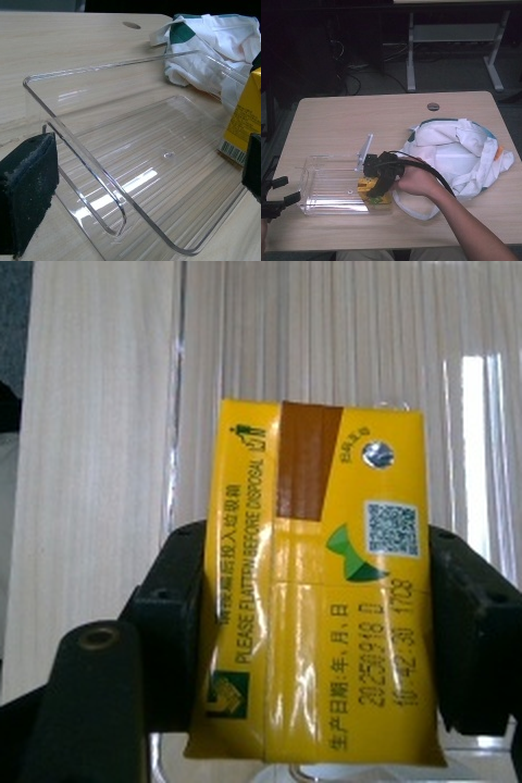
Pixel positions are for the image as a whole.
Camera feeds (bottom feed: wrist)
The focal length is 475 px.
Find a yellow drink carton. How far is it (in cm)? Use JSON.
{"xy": [314, 479], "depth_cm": 8.0}
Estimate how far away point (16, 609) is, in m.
0.199
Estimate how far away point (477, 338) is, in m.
0.211
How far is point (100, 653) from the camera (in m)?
0.061
